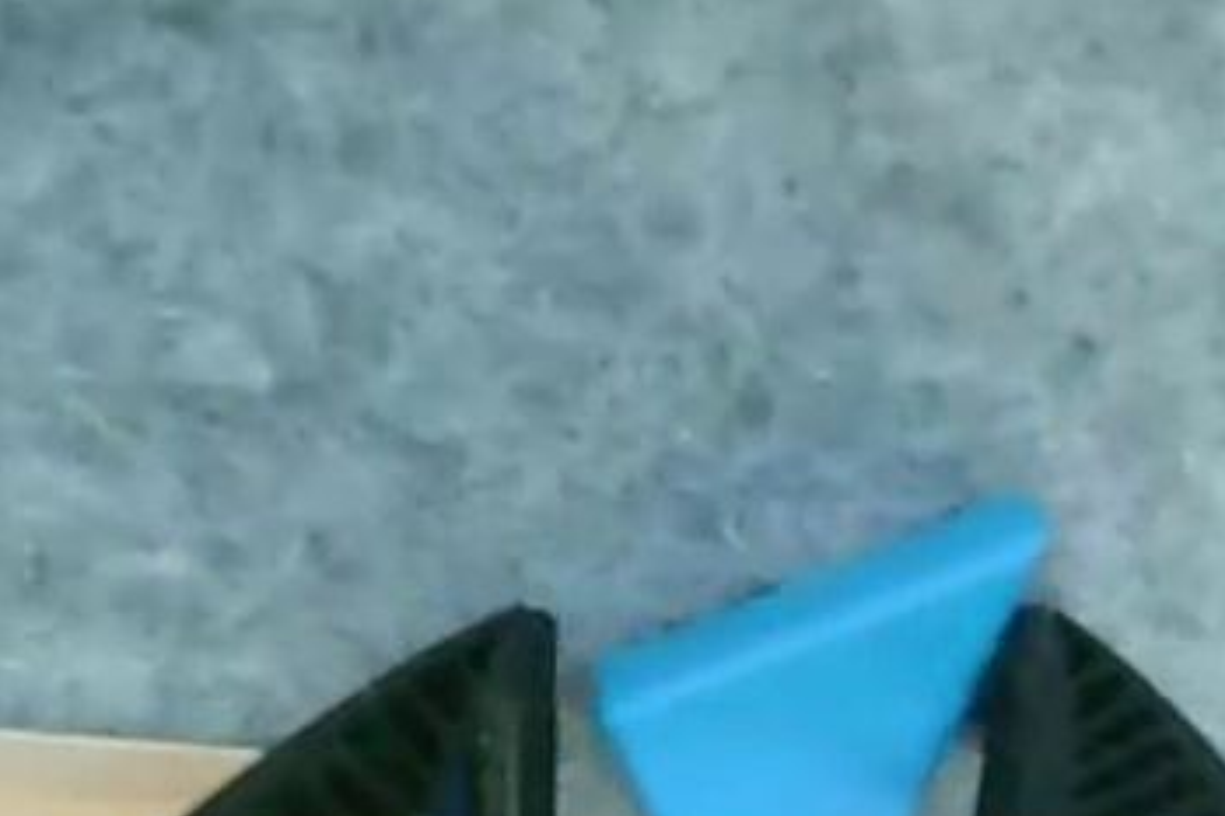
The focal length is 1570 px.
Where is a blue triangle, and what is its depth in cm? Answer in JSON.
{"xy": [778, 730], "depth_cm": 11.2}
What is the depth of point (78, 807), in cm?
11.7
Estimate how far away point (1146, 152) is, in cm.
10.7
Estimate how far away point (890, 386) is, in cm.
11.2
